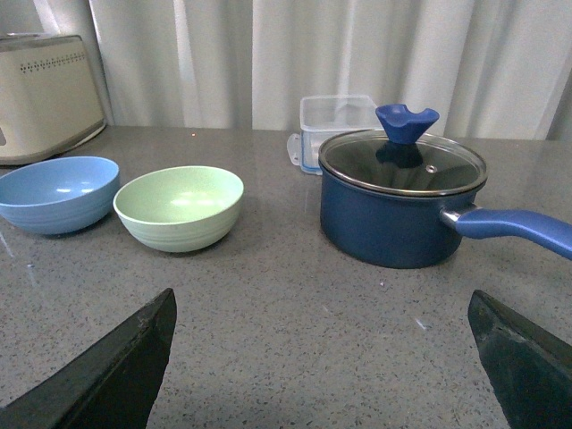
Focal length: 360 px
Input: In a left-right flipped copy of this image, is the gripper to the right or left of the long handle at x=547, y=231?
a. left b. right
Output: b. right
Input: If an object sitting exactly at the photo's centre swapped places with the long handle, which way would that object move, right or left?
a. left b. right
Output: b. right
